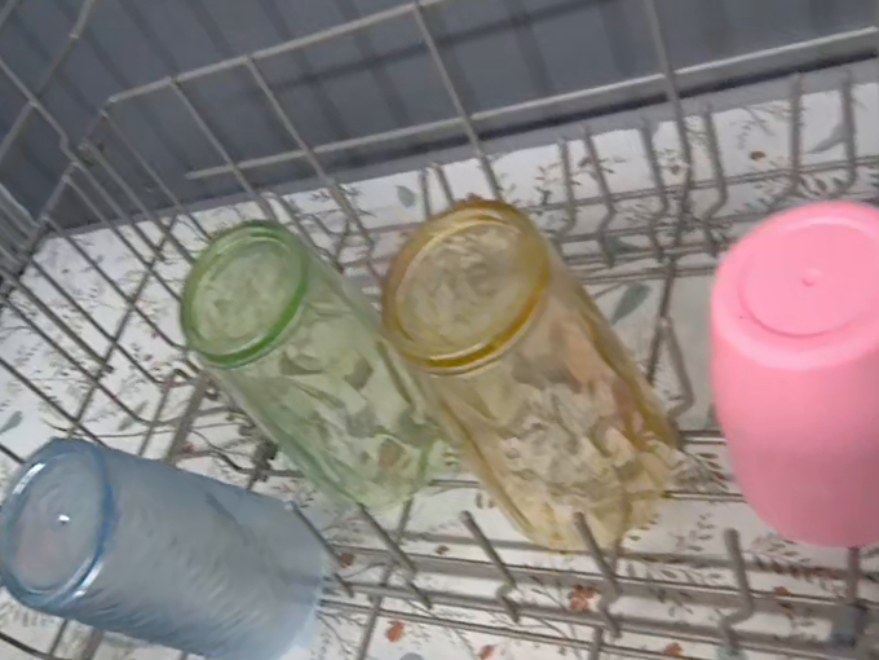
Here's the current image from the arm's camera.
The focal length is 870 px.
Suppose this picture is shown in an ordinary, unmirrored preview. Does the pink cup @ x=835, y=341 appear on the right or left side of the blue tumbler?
right
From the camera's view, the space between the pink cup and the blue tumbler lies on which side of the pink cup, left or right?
left
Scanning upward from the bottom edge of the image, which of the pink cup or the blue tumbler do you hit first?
the blue tumbler
